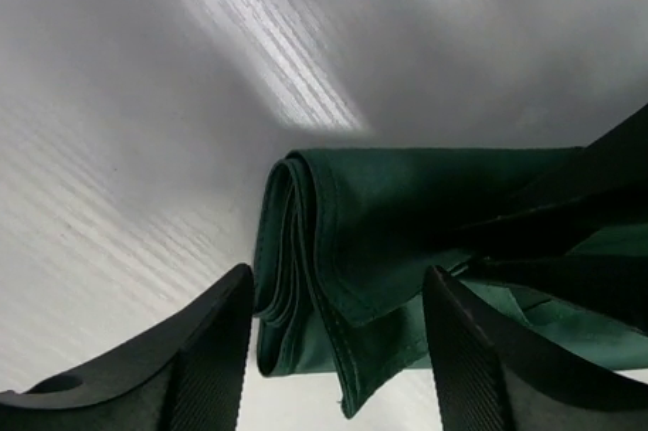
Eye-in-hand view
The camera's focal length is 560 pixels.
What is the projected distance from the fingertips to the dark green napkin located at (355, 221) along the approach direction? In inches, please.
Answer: 0.7in.
